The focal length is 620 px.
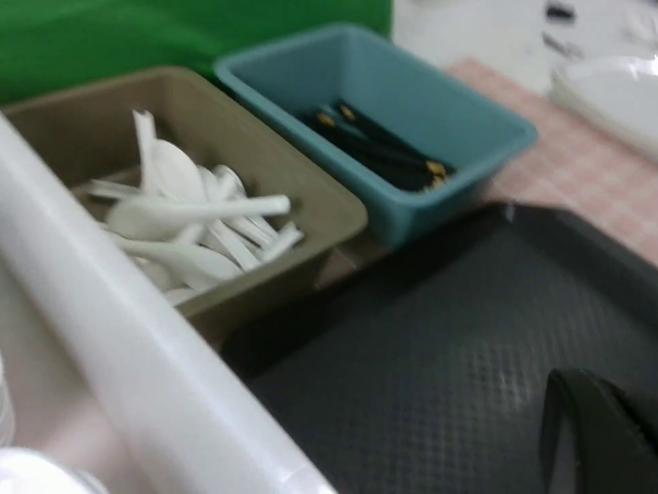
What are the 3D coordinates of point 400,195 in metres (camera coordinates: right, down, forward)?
(0.066, -0.047, 0.565)

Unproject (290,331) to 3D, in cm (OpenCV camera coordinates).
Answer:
(-3.3, 7.3, 53.6)

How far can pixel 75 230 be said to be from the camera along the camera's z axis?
38.7cm

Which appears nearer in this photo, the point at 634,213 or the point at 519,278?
the point at 519,278

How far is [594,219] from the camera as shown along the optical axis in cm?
73.7

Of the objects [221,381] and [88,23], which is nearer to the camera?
[221,381]

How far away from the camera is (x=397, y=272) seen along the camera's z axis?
2.015 feet

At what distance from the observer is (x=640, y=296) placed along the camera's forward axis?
603mm

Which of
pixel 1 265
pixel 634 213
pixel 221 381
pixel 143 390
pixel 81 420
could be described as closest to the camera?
pixel 221 381

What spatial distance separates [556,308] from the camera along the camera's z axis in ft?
1.976

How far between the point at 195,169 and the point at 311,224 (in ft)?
0.390

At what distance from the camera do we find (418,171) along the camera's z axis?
74.3 cm

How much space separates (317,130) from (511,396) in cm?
42.2

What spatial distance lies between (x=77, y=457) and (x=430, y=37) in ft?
3.061

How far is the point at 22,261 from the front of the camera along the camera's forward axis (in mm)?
487

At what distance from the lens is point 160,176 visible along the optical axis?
1.913 feet

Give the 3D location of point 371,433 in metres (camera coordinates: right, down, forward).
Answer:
(0.033, 0.143, 0.473)

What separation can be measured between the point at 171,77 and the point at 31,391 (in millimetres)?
337

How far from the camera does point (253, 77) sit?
71.2 cm

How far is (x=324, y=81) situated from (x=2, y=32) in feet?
1.216

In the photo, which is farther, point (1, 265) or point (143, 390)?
point (1, 265)

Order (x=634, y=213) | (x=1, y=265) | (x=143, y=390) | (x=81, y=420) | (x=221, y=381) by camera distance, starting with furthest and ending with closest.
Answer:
(x=634, y=213) → (x=1, y=265) → (x=81, y=420) → (x=143, y=390) → (x=221, y=381)

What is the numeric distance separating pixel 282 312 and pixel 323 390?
0.079 metres
